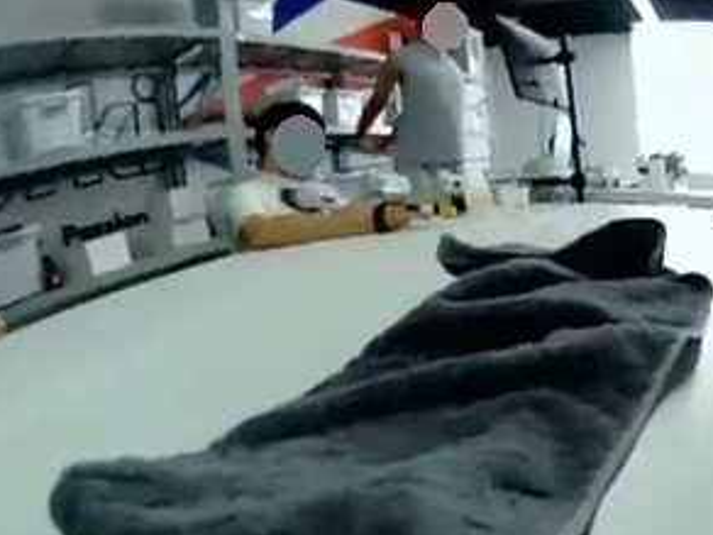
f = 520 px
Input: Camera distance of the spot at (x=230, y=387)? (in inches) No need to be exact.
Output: 15 inches.
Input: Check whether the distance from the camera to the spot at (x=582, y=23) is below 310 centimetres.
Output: Nope.
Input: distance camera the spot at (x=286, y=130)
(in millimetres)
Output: 1814 millimetres.
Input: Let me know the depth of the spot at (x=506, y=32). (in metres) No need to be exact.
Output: 1.95 metres.
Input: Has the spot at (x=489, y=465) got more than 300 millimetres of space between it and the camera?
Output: Nope.
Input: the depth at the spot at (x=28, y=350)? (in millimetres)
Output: 678 millimetres.
